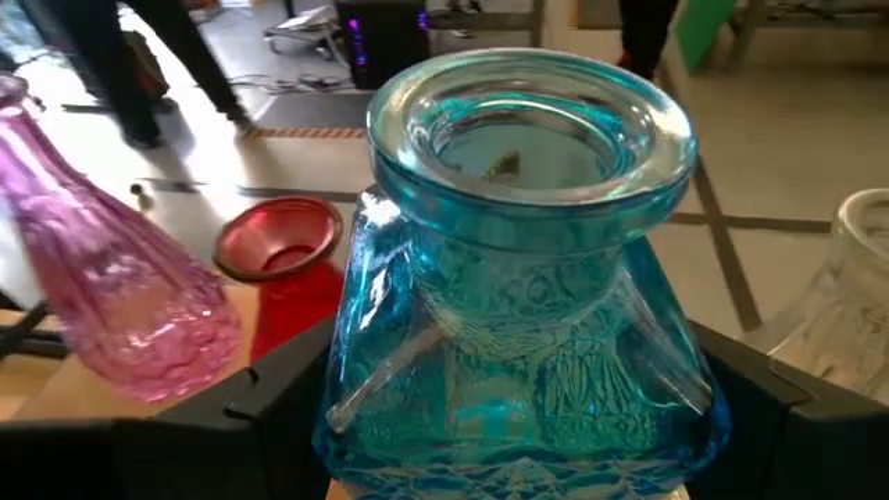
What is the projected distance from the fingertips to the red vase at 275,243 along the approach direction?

2.1 inches.

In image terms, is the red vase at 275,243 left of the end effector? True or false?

True.

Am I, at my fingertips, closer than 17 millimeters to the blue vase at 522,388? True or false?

False.

